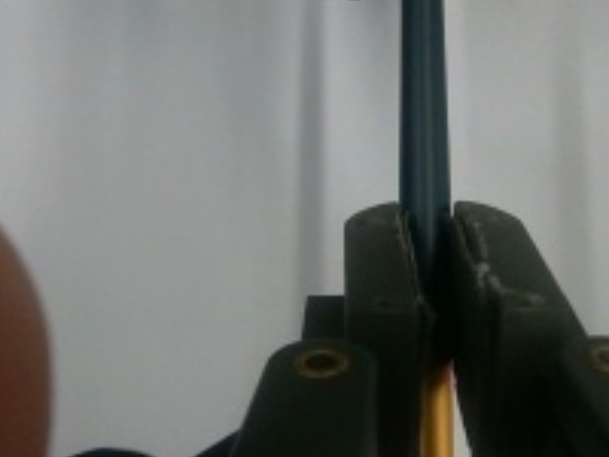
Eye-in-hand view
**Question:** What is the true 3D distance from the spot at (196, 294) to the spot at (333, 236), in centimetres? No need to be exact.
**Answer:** ~4 centimetres.

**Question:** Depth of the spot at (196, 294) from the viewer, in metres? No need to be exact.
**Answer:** ~0.19 metres.

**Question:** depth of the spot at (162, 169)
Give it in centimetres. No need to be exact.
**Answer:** ~20 centimetres.

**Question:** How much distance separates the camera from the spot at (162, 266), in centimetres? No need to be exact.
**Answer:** ~19 centimetres.

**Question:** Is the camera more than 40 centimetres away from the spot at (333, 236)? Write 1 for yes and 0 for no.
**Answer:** 0

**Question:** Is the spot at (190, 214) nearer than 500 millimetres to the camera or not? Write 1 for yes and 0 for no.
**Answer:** 1

